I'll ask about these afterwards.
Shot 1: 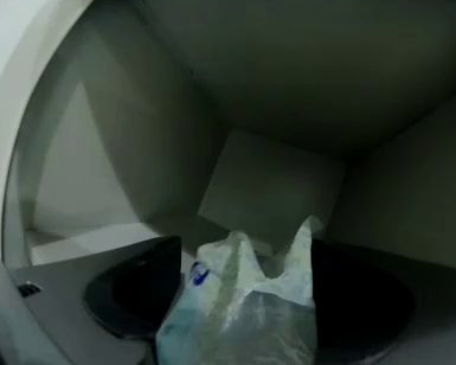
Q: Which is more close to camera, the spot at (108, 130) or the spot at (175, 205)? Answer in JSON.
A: {"answer": "spot at (108, 130)"}
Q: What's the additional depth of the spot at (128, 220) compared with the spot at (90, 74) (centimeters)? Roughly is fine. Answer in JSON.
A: {"answer_cm": 14}
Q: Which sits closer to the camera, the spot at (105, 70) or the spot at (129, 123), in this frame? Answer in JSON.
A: {"answer": "spot at (105, 70)"}
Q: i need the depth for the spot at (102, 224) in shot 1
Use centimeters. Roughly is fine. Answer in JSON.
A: {"answer_cm": 21}
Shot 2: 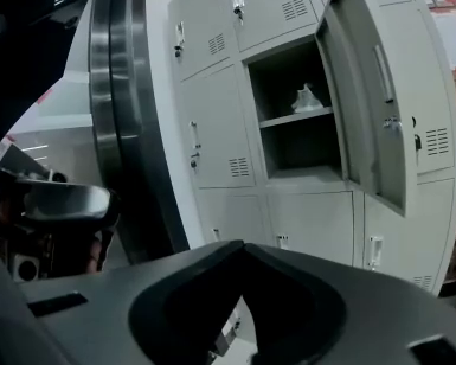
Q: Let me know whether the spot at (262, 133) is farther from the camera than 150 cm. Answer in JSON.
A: {"answer": false}
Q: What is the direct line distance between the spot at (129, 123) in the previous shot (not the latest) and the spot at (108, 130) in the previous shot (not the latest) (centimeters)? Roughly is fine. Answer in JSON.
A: {"answer_cm": 3}
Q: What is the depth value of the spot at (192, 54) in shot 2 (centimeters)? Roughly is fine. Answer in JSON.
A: {"answer_cm": 60}
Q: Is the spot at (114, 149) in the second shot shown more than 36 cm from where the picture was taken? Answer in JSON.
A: {"answer": true}
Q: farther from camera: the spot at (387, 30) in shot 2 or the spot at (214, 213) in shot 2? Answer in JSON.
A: {"answer": "spot at (214, 213) in shot 2"}
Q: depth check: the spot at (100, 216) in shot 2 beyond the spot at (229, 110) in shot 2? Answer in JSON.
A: {"answer": false}
